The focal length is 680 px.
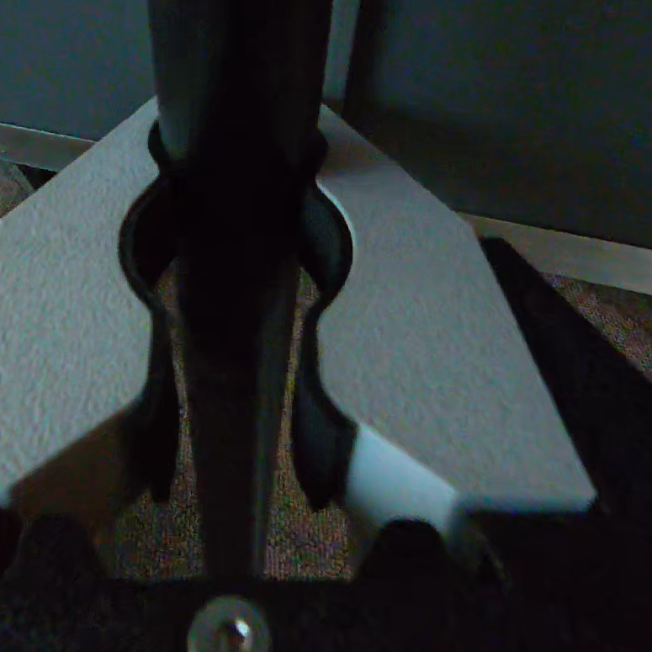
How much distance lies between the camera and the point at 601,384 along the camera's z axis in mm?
83

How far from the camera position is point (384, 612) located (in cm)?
5.9

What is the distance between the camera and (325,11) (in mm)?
76

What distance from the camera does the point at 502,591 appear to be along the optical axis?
6.7cm

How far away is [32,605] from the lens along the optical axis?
0.056m

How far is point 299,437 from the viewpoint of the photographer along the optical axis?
0.083 m
